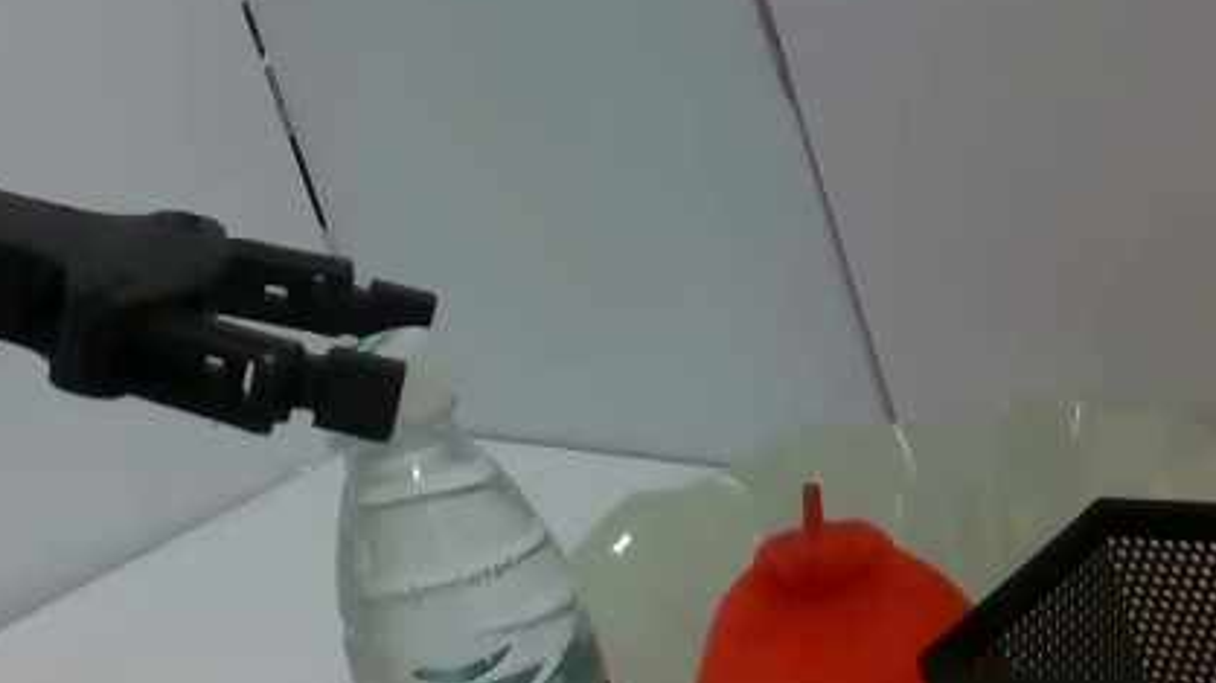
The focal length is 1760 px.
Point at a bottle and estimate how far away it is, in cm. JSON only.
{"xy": [472, 649], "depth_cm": 41.3}
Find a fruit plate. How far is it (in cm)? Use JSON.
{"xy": [970, 489], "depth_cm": 58.7}
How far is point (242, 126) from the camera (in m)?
0.990
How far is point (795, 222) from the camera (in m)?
0.685
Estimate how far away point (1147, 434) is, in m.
0.538
